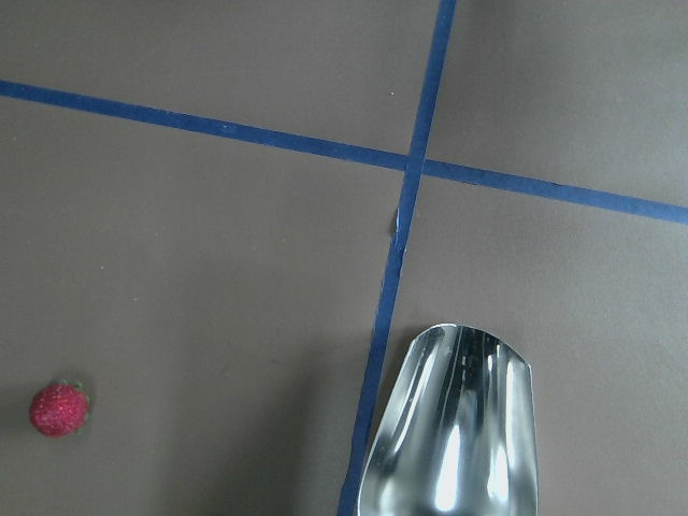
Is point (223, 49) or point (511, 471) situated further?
point (223, 49)

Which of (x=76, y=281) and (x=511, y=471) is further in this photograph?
(x=76, y=281)

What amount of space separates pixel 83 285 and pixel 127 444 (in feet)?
0.34

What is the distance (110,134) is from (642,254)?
1.124ft

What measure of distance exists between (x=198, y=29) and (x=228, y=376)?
22.2 cm

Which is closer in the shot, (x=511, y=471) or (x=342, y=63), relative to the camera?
(x=511, y=471)

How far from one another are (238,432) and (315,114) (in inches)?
8.13

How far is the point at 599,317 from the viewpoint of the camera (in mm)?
306

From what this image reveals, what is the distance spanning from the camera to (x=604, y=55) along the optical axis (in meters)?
0.31

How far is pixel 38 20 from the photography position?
32.2 cm

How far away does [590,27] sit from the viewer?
308 mm

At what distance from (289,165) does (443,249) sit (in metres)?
0.11

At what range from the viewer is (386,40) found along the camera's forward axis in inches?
12.32

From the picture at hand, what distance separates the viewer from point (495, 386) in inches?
11.51

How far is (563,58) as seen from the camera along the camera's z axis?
0.31m

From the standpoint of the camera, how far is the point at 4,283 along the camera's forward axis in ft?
1.05

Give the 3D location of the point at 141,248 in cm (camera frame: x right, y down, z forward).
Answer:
(-13.0, -0.5, 31.7)

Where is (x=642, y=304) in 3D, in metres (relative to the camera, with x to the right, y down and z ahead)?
(0.182, 0.030, 0.305)

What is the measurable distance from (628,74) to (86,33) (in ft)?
1.13

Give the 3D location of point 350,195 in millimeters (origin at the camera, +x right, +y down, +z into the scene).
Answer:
(4, -39, 313)

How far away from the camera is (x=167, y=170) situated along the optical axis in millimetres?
317
